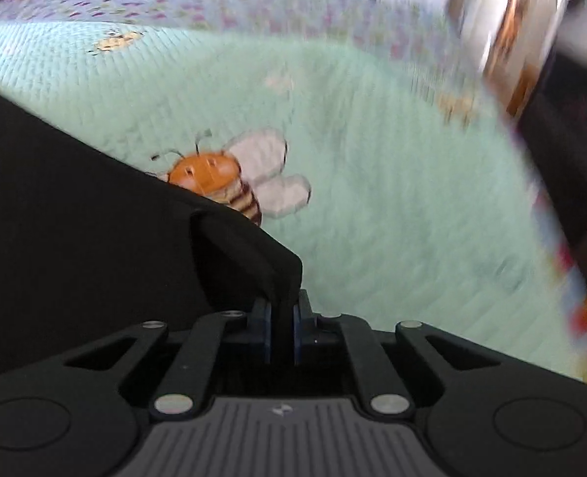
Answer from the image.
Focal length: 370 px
Comparing the spot at (354, 306) and the spot at (55, 18), the more distant object is the spot at (55, 18).
The spot at (323, 194) has a depth from the camera of 296 mm.
Relative to the camera, the spot at (146, 168) sits at a depth of 290 mm.
The distance between the lens and the spot at (342, 136) is 357 mm.
In camera coordinates, the spot at (276, 132) has a depth of 350 mm.
Along the camera's viewing axis, the spot at (400, 287) is 241 mm out.
